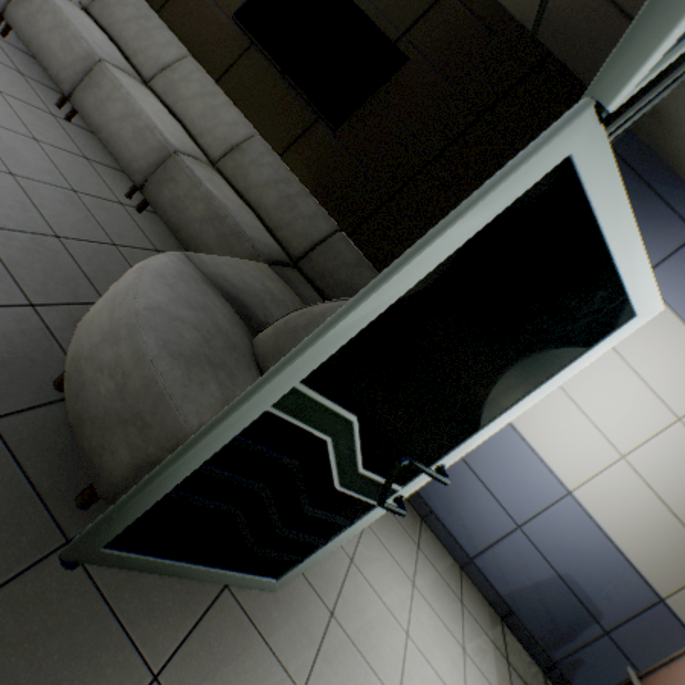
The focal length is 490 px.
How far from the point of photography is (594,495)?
415cm

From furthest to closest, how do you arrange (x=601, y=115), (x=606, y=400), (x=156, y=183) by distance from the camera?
(x=606, y=400) → (x=156, y=183) → (x=601, y=115)

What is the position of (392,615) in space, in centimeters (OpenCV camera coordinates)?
(27, 155, 300)

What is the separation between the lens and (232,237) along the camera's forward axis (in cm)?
362

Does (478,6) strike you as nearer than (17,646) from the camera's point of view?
No

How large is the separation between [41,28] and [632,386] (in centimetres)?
568

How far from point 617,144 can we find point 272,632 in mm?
4051

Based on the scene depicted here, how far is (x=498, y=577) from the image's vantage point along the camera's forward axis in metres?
4.38

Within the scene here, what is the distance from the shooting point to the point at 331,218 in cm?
426

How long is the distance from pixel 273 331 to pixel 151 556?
38.5 inches

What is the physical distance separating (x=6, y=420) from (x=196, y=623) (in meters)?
1.00

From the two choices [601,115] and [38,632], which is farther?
[38,632]

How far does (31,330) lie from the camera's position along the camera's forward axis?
2064 millimetres

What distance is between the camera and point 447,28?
397cm

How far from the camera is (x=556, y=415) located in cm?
414

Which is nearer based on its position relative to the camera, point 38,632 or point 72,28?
point 38,632

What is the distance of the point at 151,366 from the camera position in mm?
1611

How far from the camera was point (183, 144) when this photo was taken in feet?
12.8

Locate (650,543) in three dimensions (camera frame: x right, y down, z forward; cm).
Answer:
(237, 153, 411)

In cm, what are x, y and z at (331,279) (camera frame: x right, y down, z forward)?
(-11, -55, 414)

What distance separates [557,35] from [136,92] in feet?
11.0

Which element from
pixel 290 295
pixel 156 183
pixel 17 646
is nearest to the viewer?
pixel 17 646

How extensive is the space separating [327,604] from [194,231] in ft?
8.74
